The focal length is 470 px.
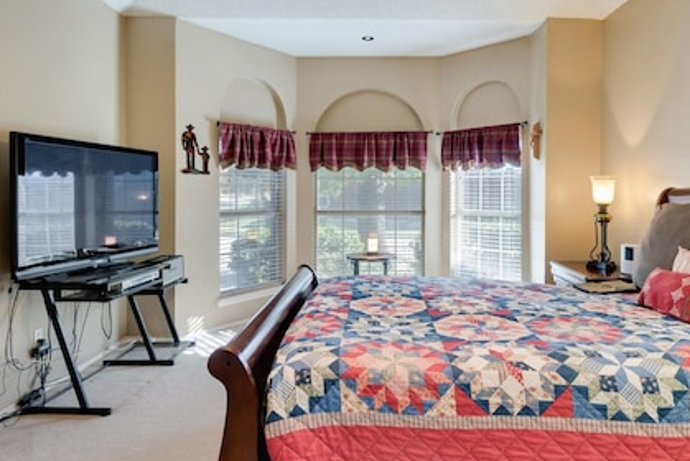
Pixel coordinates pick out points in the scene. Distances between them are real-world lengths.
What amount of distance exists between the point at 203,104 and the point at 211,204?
88cm

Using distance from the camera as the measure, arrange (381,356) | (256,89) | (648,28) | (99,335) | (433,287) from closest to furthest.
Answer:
(381,356) < (433,287) < (648,28) < (99,335) < (256,89)

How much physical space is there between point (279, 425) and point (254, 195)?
3.47m

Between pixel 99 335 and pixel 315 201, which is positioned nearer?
pixel 99 335

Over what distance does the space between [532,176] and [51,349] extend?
3.84 metres

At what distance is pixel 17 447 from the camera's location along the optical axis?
2.54 m

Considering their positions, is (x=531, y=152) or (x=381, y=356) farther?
(x=531, y=152)

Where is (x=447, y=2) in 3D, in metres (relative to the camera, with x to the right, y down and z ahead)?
(0.81, -1.81, 3.52)

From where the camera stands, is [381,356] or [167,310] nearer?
[381,356]

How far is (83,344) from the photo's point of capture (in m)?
3.50

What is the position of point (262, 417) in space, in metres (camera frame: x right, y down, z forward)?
(-0.25, 0.57, 1.51)

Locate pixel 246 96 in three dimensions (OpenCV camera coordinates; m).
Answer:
(-0.95, -1.32, 4.52)

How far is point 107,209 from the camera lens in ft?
10.5

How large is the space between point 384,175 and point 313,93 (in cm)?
115

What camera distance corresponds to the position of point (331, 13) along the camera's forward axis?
144 inches

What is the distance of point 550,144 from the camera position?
368cm

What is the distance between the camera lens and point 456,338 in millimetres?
1699

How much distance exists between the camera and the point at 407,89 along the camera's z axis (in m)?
4.74

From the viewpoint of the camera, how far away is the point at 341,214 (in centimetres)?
505

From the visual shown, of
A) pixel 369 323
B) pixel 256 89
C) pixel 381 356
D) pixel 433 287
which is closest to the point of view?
pixel 381 356

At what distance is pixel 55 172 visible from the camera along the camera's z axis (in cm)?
280

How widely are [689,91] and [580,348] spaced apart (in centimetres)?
213

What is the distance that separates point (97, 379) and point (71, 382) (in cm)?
22
